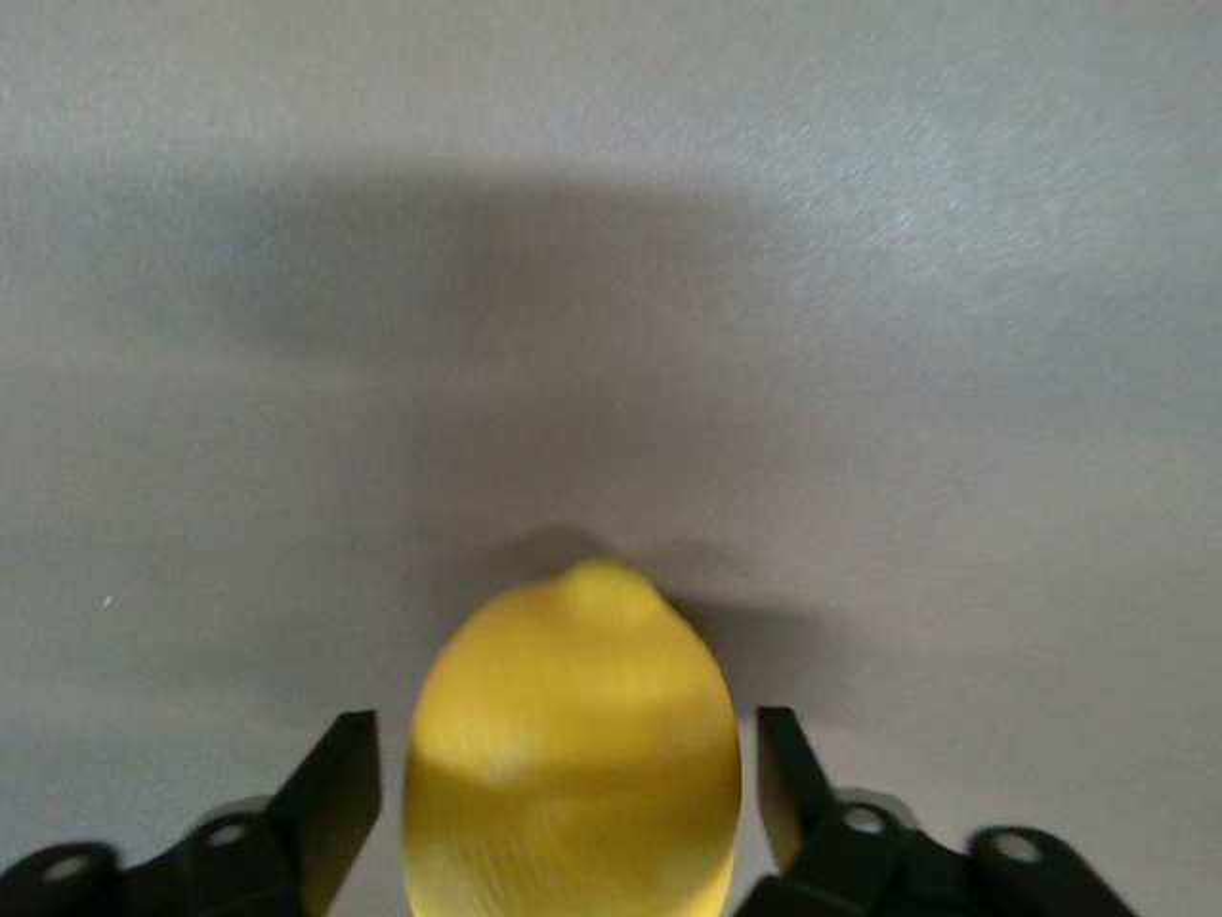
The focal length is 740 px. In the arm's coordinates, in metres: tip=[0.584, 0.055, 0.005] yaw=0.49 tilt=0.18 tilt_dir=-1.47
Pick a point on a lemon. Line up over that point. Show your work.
Lemon: pixel (575, 755)
Spot straight below the gripper: (573, 696)
Offset right in the picture ≈ 0.007 m
Offset up in the picture ≈ 0.022 m, ignoring height (the point only appears below the landing spot because of the viewpoint)
Picture right, in the arm's axes = (cos(yaw), sin(yaw)) = (cos(0.49), sin(0.49)) = (0.882, 0.471)
Picture up, in the arm's axes = (-sin(yaw), cos(yaw)) = (-0.471, 0.882)
Move = offset right × picture right + offset up × picture up = 0.007 × (0.882, 0.471) + 0.022 × (-0.471, 0.882) = (-0.004, 0.023) m
New position = tip + move = (0.584, 0.055) + (-0.004, 0.023) = (0.580, 0.078) m
Length of the move = √((-0.004)² + 0.023²) = 0.023 m
Already lined up (within 0.02 m)? 0.023 ≥ 0.02, so no
